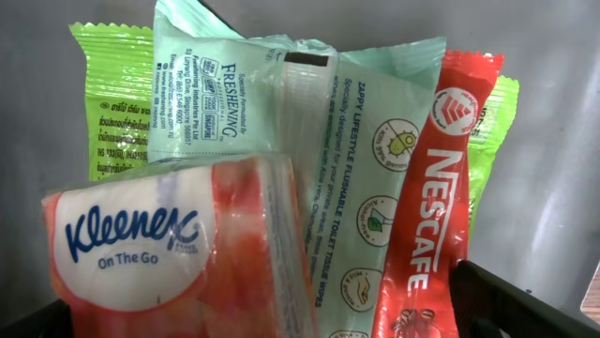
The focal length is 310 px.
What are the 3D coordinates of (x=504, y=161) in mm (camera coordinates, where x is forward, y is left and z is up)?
(121, -82, 4)

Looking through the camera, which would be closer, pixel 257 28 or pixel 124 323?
pixel 124 323

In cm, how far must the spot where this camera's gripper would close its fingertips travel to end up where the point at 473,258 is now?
8.6

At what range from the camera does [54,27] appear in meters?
0.097

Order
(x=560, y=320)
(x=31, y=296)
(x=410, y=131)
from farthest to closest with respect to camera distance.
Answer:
(x=31, y=296) > (x=410, y=131) > (x=560, y=320)

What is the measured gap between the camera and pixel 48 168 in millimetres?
107

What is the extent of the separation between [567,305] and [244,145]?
152 mm

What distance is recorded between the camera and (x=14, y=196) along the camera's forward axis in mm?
106

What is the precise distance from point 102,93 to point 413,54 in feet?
0.322

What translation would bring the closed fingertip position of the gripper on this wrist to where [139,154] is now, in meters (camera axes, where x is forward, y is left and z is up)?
(0.008, 0.054, 0.039)

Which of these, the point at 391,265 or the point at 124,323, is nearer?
the point at 124,323

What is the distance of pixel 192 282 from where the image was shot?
6.3cm

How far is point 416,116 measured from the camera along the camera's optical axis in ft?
0.271

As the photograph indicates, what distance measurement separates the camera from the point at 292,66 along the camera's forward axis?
0.079 m

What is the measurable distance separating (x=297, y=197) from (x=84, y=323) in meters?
0.056

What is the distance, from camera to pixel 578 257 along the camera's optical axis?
0.412 feet

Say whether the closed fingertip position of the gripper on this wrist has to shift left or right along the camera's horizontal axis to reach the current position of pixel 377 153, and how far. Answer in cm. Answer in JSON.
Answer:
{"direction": "right", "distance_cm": 2.2}

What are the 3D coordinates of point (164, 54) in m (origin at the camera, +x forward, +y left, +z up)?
(0.086, 0.039, 0.033)

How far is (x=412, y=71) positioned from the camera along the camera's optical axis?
85 mm

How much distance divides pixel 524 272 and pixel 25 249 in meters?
0.204

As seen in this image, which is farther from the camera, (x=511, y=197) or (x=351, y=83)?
(x=511, y=197)

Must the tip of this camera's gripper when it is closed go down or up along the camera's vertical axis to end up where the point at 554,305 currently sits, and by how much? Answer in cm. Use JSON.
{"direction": "down", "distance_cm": 2.6}

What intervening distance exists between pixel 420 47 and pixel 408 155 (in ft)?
0.103

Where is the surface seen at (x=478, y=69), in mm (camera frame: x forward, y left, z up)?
(87, -52, 29)

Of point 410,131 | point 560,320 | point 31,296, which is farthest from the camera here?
point 31,296

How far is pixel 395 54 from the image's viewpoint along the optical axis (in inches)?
3.46

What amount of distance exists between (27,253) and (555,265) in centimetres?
21.2
